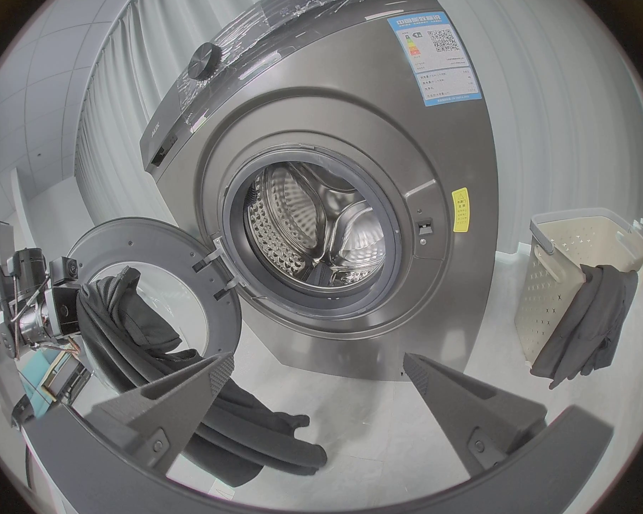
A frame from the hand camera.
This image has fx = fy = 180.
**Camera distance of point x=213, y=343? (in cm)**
Somewhere near 37.5 centimeters.

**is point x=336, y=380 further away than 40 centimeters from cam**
yes

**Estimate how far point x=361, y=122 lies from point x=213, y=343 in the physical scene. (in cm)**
Around 51.1 centimeters.

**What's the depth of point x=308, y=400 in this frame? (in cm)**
49.7 centimeters from the camera.

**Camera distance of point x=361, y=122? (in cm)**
The depth is 18.1 centimeters.

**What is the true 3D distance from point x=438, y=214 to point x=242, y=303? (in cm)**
About 46.4 centimeters apart.

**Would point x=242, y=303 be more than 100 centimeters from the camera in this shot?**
no

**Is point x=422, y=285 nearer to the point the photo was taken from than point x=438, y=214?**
no

